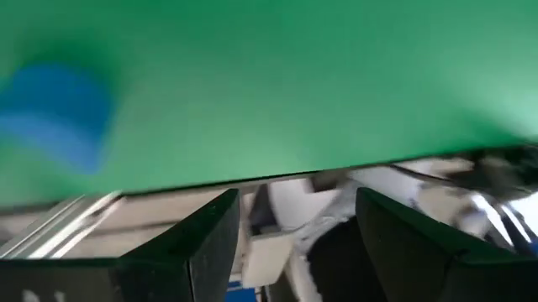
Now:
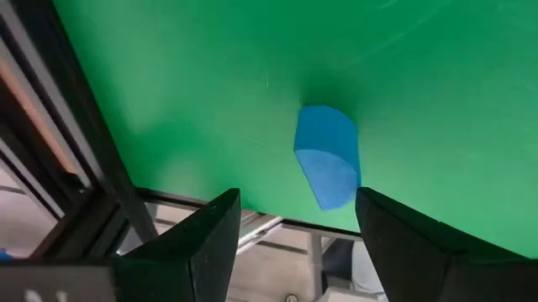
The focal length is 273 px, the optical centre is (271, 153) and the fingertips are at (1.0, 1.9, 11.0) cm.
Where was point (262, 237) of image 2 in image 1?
[100, 220]
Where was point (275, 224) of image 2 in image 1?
[111, 201]
